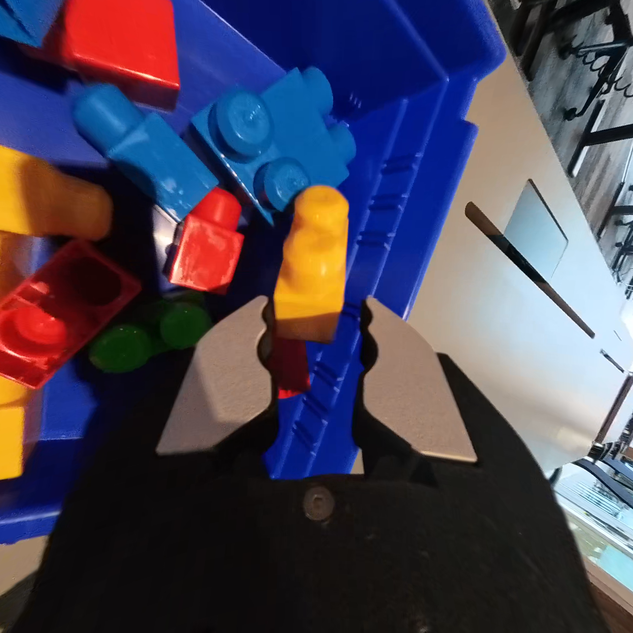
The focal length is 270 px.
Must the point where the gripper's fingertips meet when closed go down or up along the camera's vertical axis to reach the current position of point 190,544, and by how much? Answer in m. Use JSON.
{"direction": "down", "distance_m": 0.048}

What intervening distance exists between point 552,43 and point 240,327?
2.475 m

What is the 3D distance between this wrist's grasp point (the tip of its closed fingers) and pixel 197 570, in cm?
11.5

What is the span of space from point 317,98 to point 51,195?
143 millimetres

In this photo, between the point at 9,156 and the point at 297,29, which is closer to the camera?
the point at 9,156

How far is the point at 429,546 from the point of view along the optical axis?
0.043 m

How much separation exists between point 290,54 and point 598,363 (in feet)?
4.928

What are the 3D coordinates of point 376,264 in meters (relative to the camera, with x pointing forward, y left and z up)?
(0.161, -0.037, 0.031)

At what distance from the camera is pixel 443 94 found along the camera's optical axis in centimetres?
14.6

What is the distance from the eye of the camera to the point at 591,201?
2.406 metres

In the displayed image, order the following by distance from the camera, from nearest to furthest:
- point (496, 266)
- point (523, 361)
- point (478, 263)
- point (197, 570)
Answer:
point (197, 570) → point (478, 263) → point (496, 266) → point (523, 361)

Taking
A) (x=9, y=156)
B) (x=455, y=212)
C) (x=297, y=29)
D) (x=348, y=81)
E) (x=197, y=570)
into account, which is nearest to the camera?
(x=197, y=570)

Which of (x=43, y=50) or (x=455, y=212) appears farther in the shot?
(x=455, y=212)

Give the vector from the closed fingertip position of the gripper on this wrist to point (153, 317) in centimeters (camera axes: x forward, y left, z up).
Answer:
(0.5, 9.1, -1.1)

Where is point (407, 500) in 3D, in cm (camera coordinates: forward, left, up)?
(4.9, -1.7, -3.4)

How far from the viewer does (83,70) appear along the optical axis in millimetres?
112

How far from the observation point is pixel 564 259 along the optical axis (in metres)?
0.571

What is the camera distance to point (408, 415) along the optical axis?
6.8 centimetres

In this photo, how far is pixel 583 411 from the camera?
1.158m

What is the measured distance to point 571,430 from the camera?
1.127 meters

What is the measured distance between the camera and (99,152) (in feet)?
0.417

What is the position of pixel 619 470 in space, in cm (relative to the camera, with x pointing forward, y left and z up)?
(301.6, -343.9, -175.4)

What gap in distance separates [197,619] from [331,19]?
0.213 m

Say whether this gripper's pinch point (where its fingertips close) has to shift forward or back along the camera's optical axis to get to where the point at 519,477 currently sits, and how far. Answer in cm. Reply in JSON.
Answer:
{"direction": "back", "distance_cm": 8.7}

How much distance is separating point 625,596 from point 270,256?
144.7 centimetres

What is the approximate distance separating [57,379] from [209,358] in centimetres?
13.7

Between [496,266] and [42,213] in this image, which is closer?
[42,213]
